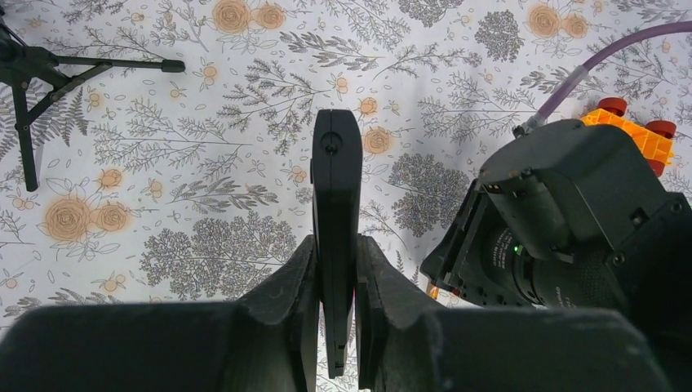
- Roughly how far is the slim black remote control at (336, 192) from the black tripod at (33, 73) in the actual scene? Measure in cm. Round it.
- Around 35 centimetres
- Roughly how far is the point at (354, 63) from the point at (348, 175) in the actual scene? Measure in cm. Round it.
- Around 32 centimetres
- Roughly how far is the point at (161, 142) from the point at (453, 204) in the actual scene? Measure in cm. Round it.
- Around 31 centimetres
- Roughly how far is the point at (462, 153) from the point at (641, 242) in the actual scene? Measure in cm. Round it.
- Around 25 centimetres
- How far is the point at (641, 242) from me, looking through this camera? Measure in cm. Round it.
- Around 15 centimetres
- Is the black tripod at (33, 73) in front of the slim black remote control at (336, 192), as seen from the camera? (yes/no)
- No
